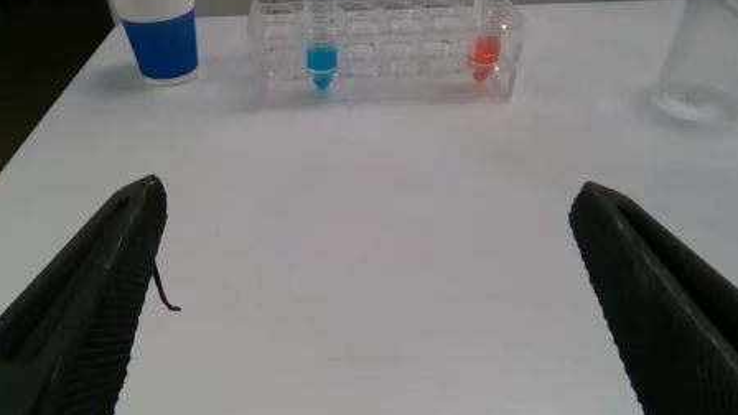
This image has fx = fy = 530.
### what depth is pixel x=71, y=158 at
Approx. 42.0 cm.

### Check if pixel x=547, y=107 is closer to camera than pixel x=274, y=216.
No.

### Estimate the true distance between pixel x=547, y=107 and pixel x=71, y=158.
Approx. 41.5 cm.

### For this image, determine the depth of pixel x=30, y=12.
Approx. 263.7 cm.

### depth of pixel x=559, y=317
Approx. 31.3 cm.

### From where this photo was taken, how far away is pixel x=155, y=402?
Approx. 26.0 cm.

### How much distance separates the camera from pixel x=669, y=264?
Approx. 9.5 cm.

### Tell me the distance between pixel x=274, y=216 and pixel x=155, y=402.
Approx. 15.1 cm.

